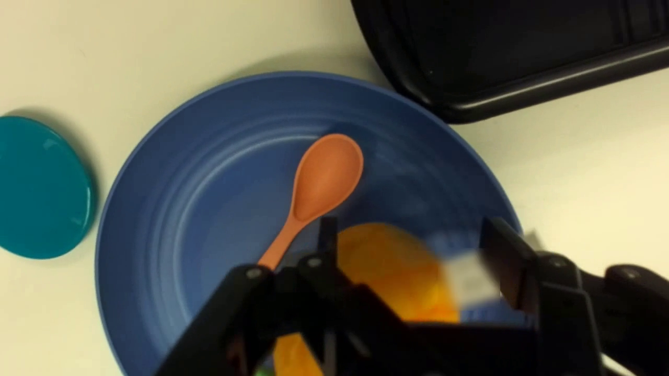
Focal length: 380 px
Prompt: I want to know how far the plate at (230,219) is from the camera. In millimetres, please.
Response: 247 millimetres

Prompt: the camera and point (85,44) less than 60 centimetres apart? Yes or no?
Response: yes

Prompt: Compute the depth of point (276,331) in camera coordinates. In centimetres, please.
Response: 11.7 centimetres

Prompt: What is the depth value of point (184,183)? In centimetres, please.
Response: 24.1 centimetres

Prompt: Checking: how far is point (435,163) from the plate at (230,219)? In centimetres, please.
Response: 13.3 centimetres

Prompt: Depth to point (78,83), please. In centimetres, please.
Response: 25.5 centimetres

